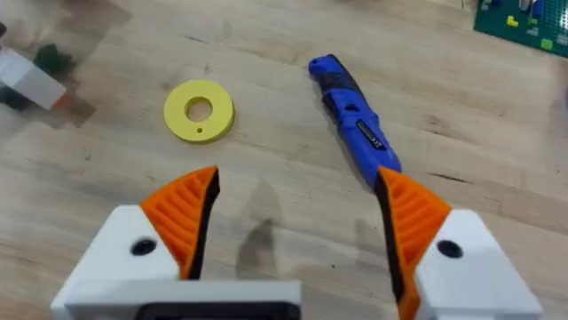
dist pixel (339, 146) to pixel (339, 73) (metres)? approximately 0.097 m
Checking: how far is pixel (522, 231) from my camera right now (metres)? approximately 0.424 m
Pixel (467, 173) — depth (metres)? approximately 0.443 m
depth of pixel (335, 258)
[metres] approximately 0.399 m
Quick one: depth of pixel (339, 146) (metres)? approximately 0.443 m
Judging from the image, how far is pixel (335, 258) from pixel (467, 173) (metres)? approximately 0.216 m
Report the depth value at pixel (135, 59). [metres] approximately 0.462 m
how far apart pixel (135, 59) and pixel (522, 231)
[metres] approximately 0.577 m
